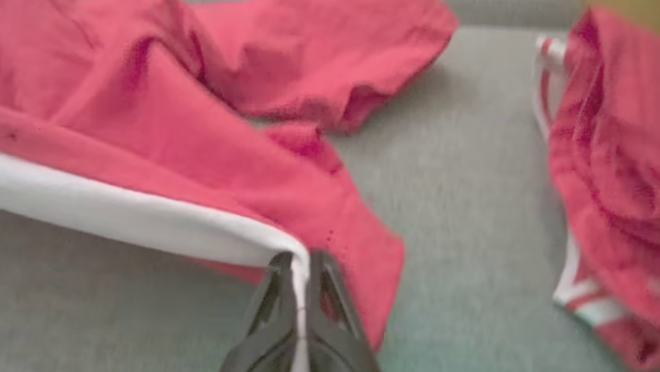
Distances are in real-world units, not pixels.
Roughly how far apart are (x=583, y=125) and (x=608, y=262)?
0.068 meters

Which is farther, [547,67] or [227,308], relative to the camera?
[547,67]

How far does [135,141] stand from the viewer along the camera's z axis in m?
0.177

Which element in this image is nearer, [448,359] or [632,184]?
[448,359]

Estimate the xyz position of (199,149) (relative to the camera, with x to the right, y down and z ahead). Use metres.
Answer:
(-0.049, -0.013, 0.169)

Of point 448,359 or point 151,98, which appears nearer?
point 448,359

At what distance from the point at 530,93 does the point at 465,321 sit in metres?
0.156

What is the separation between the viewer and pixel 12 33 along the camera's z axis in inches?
7.99

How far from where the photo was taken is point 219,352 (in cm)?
13.4

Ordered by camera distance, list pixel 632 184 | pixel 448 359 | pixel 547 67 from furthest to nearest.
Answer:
pixel 547 67 > pixel 632 184 > pixel 448 359

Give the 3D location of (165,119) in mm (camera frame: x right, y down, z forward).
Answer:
(-64, -26, 176)

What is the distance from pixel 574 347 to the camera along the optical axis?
0.466 ft

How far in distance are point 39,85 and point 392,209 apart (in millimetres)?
159

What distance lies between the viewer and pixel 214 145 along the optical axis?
0.167m

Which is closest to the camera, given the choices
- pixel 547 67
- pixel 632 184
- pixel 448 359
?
pixel 448 359

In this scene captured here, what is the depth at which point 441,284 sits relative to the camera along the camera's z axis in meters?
0.157

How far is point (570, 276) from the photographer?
0.157 m

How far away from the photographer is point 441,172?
0.660ft

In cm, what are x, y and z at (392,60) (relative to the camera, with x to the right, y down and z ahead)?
(3.1, -6.1, 23.4)

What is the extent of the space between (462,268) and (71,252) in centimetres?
14.3

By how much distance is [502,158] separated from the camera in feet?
0.691

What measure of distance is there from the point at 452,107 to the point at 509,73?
0.056 m

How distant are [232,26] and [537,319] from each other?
7.83 inches
